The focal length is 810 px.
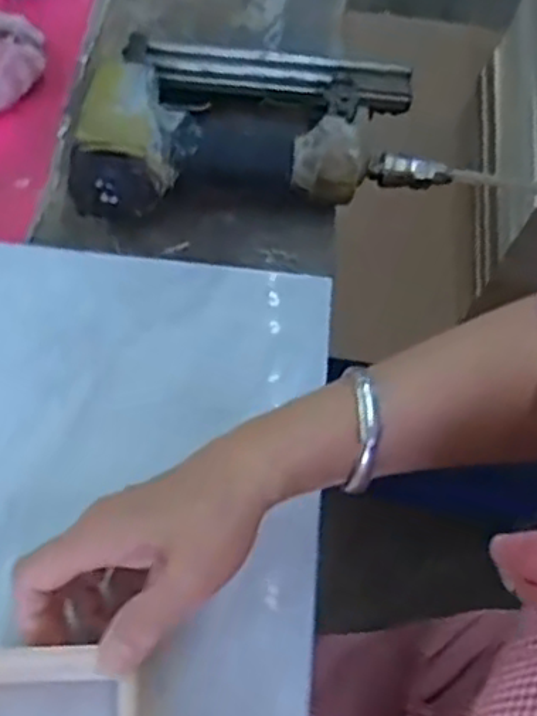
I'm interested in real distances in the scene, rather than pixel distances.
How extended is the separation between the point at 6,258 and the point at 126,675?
297 mm

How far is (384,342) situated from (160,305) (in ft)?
1.967

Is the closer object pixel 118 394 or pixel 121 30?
pixel 118 394

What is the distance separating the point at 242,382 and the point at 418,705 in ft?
0.749

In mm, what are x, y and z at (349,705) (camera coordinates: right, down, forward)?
(53, 231, 525)

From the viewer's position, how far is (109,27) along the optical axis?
2.302 feet

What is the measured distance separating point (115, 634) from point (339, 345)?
0.782 metres

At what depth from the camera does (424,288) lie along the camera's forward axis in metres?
1.068

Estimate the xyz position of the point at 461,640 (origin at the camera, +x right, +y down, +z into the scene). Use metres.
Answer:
(0.121, 0.181, 0.519)

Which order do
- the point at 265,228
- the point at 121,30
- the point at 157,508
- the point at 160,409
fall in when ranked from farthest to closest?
the point at 121,30, the point at 265,228, the point at 160,409, the point at 157,508

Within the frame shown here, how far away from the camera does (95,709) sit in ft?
1.358

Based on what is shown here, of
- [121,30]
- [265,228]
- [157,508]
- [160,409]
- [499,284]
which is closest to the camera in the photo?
[157,508]

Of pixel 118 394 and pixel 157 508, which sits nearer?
pixel 157 508

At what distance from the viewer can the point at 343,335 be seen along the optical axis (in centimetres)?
110.9

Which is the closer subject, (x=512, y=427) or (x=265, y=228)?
(x=512, y=427)

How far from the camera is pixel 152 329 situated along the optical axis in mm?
536

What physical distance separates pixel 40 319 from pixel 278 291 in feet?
0.518

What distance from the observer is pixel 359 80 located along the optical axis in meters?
0.643

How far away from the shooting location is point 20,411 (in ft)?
1.610

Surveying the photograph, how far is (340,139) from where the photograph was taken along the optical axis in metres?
0.567

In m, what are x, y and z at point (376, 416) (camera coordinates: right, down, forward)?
(0.049, 0.029, 0.394)

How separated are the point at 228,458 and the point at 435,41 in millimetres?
859

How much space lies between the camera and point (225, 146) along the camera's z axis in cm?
58.0
